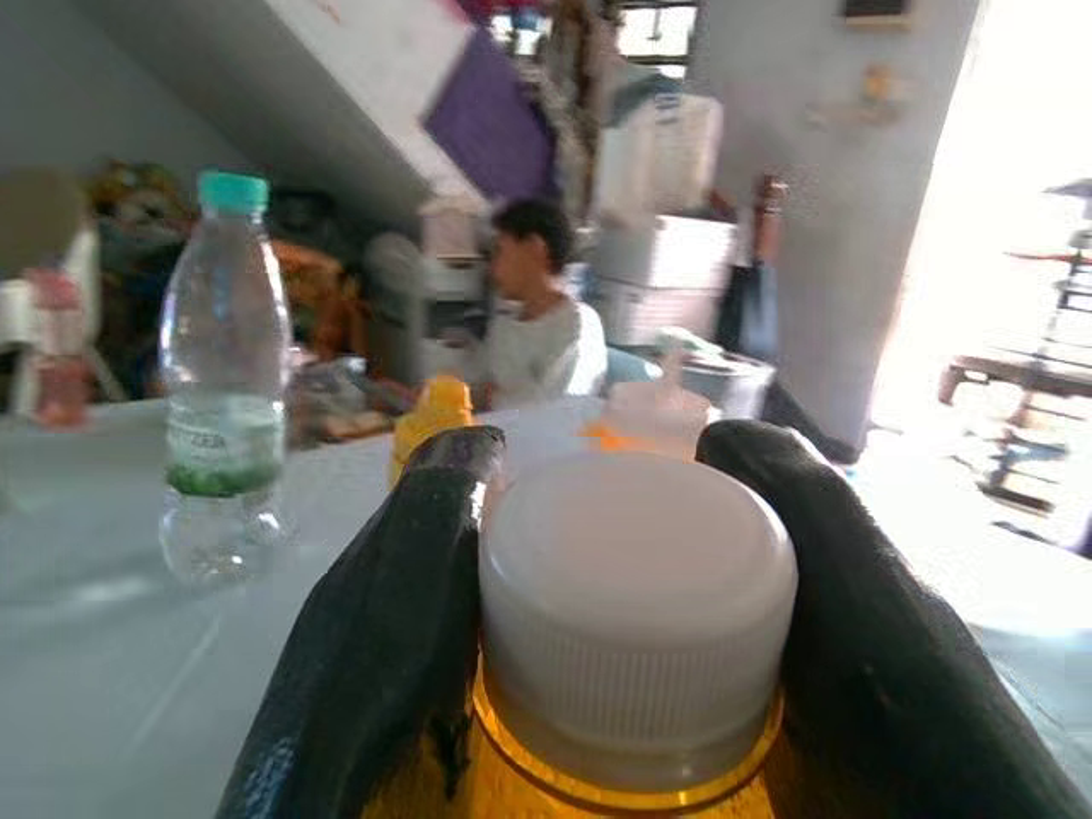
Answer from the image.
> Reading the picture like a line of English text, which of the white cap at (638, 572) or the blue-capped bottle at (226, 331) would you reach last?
The white cap.
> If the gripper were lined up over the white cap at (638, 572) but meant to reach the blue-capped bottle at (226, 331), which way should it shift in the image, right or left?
Left.
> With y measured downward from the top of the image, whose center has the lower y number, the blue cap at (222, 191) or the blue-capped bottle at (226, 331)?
The blue cap.
